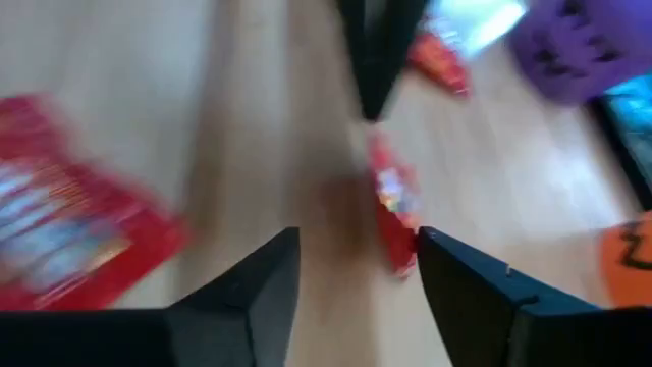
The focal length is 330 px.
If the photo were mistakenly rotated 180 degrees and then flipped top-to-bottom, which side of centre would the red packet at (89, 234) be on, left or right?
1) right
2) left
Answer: 1)
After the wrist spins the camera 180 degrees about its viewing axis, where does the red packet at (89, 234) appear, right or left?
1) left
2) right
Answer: 2)
